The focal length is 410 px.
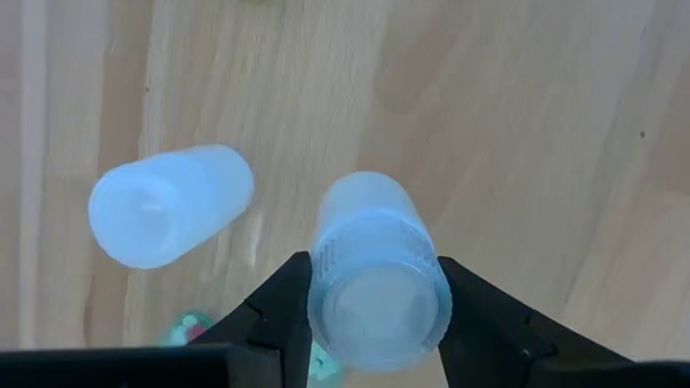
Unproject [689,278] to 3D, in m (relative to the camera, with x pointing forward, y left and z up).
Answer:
(0.216, -0.185, -0.045)

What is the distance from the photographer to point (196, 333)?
18.6 centimetres

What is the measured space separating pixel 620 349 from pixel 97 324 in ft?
1.02

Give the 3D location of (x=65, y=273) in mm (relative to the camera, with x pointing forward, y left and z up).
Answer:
(241, 169, -48)

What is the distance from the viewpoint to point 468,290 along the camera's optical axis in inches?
3.10

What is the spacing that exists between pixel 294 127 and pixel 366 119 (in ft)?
0.10

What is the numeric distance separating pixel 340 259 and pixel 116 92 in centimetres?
19.0

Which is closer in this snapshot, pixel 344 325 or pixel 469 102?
pixel 344 325

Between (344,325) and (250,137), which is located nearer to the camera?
(344,325)

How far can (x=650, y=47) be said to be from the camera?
0.15 m

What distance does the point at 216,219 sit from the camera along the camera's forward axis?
139 mm

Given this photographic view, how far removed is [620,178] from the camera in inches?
8.17

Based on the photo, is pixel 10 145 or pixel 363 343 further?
pixel 10 145

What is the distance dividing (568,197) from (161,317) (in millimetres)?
192

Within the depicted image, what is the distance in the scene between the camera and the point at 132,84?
0.21m

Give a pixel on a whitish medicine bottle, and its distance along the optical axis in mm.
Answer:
(379, 275), 85 mm

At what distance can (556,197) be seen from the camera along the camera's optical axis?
0.17m

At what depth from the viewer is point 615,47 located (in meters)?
0.15
